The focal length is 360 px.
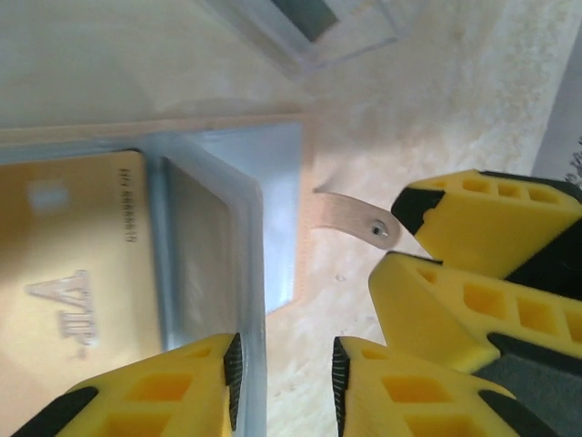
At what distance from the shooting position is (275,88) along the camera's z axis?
153mm

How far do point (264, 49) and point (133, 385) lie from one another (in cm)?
12.6

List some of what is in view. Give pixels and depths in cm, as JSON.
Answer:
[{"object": "table", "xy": [436, 82], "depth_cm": 25.1}, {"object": "gold card", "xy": [74, 274], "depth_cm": 11.8}, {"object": "small tan strap", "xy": [350, 214], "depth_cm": 19.9}]

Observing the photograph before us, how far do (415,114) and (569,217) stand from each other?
0.139m

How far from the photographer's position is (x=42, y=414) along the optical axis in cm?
5.5

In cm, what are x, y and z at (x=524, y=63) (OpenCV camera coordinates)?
(25.1, -16.6, 37.0)

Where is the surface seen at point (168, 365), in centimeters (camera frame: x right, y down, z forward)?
(-2.4, 2.9, 7.2)

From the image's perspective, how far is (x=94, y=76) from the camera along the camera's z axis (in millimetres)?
104

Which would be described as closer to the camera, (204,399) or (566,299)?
(204,399)

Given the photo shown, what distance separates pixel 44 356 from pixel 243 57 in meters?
0.128

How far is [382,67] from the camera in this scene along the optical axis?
20.1 centimetres

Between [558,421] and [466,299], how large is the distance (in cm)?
3.2

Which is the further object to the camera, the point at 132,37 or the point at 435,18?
the point at 435,18

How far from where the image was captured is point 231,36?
0.131 metres

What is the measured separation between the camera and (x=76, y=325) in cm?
12.4

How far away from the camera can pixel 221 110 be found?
0.452ft

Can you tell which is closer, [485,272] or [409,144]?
[485,272]

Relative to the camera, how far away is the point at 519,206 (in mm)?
130
